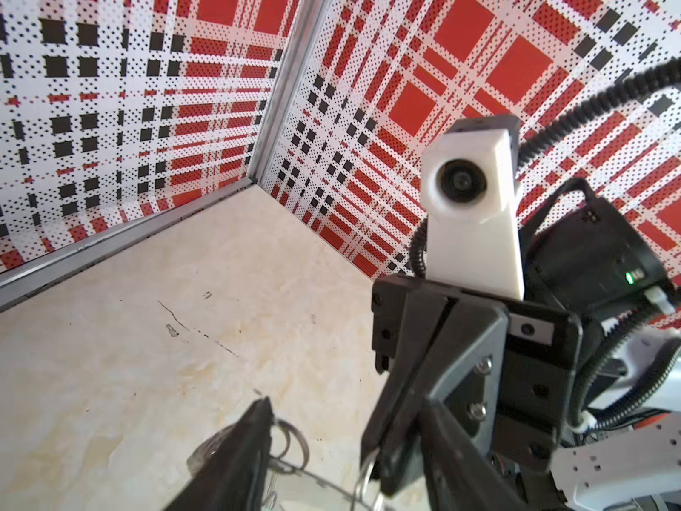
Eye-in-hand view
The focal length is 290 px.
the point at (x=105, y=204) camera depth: 47.7 cm
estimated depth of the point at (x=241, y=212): 64.0 cm
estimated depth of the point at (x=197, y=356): 42.2 cm
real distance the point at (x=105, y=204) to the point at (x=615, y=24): 81.9 cm
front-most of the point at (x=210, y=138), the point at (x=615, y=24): The point at (x=615, y=24)
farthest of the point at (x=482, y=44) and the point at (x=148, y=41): The point at (x=482, y=44)
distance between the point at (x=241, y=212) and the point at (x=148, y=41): 32.4 cm
